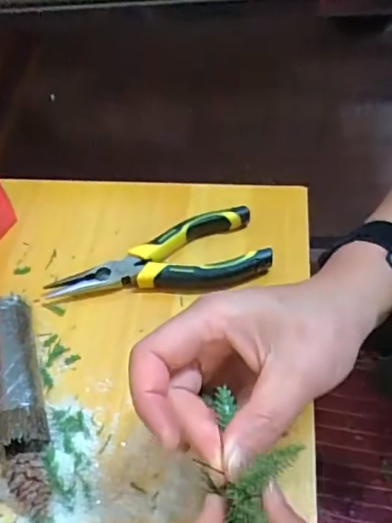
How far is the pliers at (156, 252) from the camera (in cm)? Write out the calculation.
Opposite edges: (42, 298), (273, 252)
Physical span parallel to the image plane ≈ 17.1 cm
Apparent span = √((273 - 42)² + (298 - 252)²) = 236 px
Focal length ≈ 530 px
Distance from the camera = focal length · physical span / apparent span = 530 · 17.1 / 236 = 38.4 cm
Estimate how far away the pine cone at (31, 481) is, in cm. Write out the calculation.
Opposite edges: (20, 452), (38, 519)
Physical span parallel to the image plane ≈ 3.8 cm
Apparent span = √((38 - 20)² + (519 - 452)²) = 69 px
Distance from the camera = focal length · physical span / apparent span = 530 · 3.8 / 69 = 29.2 cm
